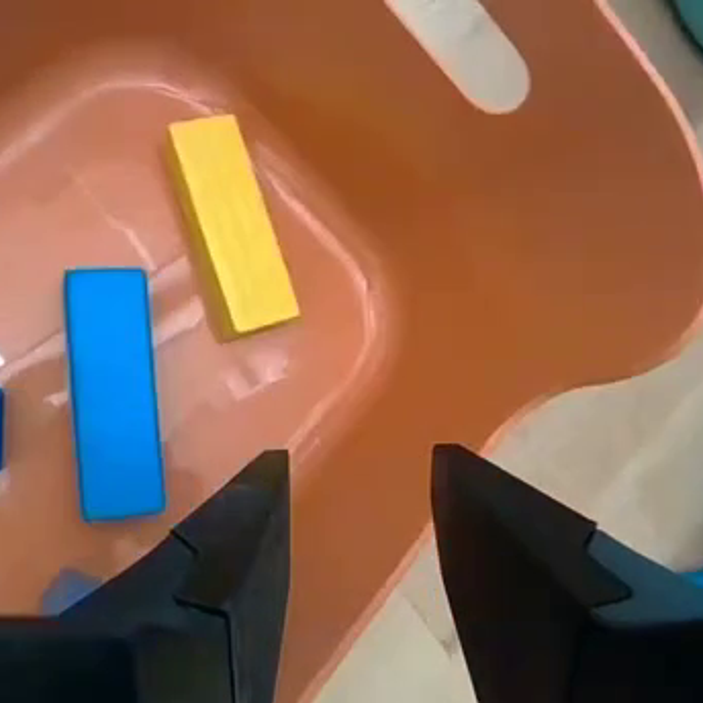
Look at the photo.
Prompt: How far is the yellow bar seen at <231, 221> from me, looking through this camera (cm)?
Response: 21.8 centimeters.

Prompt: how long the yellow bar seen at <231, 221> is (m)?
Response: 0.073 meters.

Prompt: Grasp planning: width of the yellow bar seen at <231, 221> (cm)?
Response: 2.8 centimeters.

